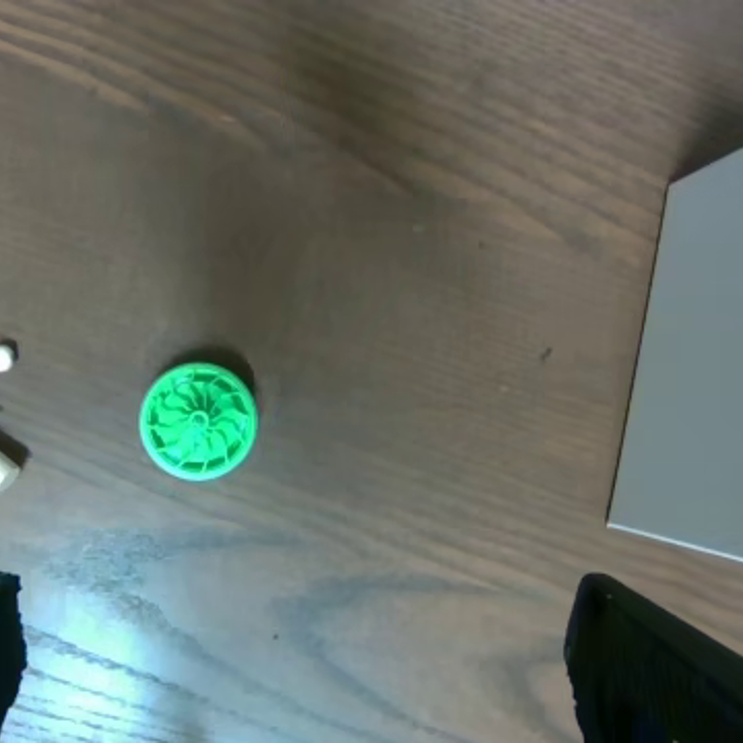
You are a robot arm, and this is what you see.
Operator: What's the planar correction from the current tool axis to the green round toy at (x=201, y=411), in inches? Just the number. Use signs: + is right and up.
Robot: (-1.4, -2.9)
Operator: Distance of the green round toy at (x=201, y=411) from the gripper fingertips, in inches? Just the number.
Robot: 8.1
